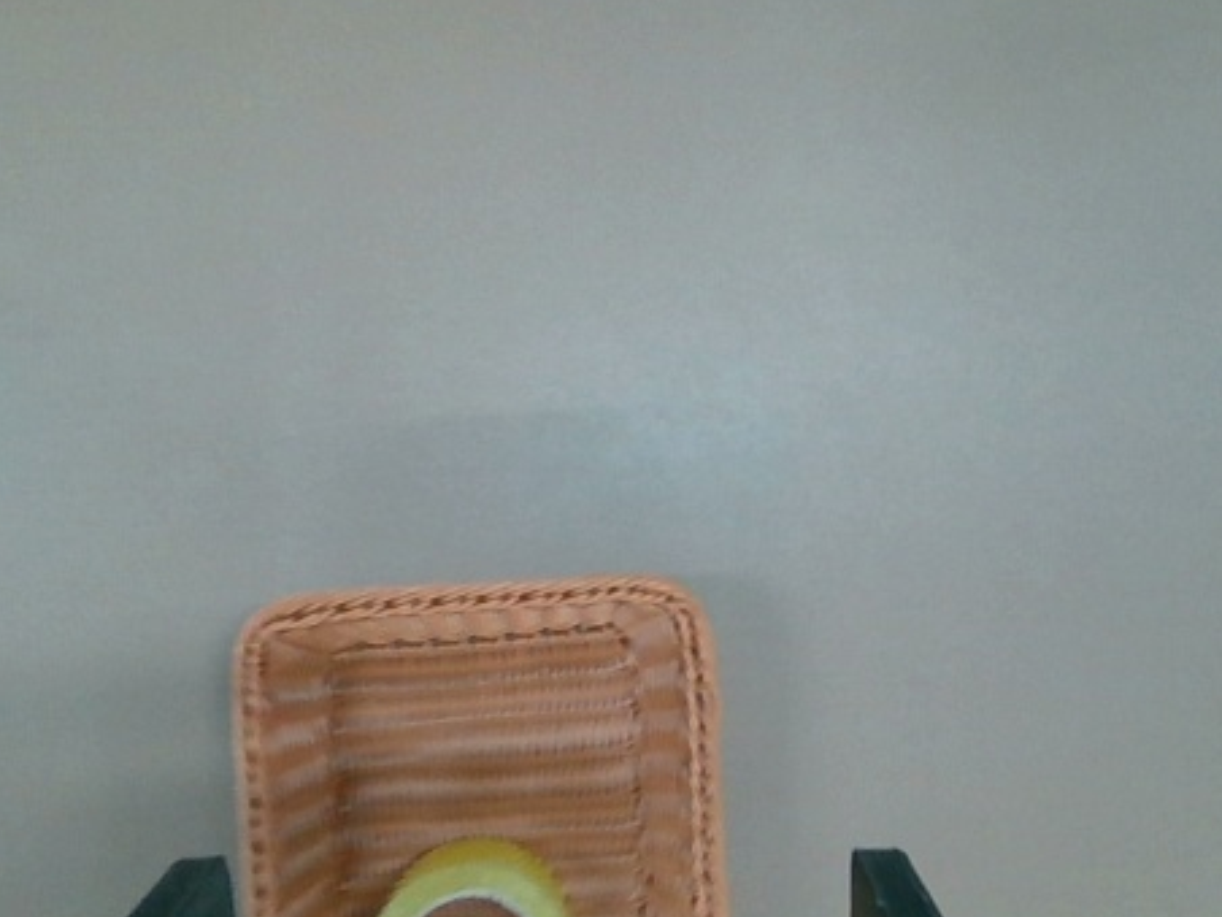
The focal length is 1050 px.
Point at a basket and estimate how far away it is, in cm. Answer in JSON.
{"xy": [542, 715], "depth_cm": 57.9}
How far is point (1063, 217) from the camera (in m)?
0.606
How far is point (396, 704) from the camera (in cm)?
57.4
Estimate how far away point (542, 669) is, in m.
0.580
